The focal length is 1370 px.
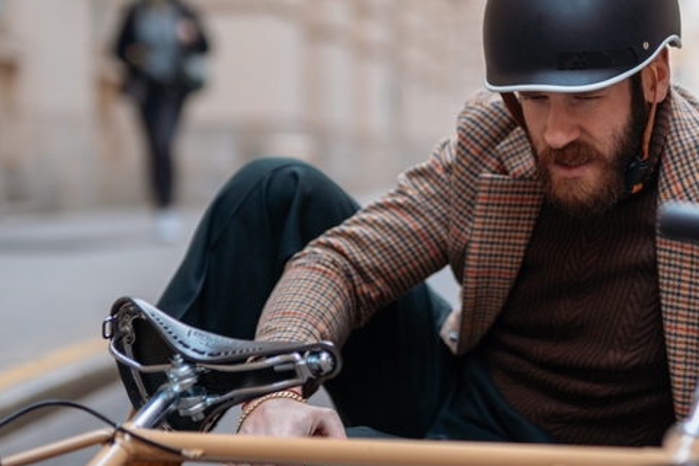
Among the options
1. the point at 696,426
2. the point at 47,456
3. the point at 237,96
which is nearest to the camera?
the point at 696,426

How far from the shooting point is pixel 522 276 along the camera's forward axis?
2.46m

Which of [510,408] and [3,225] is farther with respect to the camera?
[3,225]

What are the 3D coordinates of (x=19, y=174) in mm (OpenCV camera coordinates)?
(-2865, -505, 12355)

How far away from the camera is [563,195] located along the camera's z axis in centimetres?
222

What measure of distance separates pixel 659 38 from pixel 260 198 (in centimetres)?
84

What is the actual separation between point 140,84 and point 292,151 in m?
5.96

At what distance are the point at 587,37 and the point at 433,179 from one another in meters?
0.65

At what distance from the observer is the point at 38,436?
4.46 meters

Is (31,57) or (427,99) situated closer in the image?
(31,57)

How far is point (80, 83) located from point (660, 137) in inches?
449

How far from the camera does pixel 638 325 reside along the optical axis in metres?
2.33

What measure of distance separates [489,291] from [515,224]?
134mm

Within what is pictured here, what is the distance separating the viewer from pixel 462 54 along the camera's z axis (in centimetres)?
4126

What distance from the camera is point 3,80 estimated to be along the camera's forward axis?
40.4ft

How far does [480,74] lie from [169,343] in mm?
42235

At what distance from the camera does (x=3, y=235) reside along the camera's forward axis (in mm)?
10029

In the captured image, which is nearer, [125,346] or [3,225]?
[125,346]

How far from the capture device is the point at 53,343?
538 centimetres

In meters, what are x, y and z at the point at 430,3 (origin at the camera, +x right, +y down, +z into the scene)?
(2.00, -5.64, 33.71)

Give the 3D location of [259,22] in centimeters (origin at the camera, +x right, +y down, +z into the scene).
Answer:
(-105, -248, 1637)

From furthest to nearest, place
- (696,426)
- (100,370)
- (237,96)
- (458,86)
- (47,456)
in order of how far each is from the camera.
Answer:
(458,86) > (237,96) > (100,370) > (47,456) > (696,426)

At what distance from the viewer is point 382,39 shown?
24201 millimetres
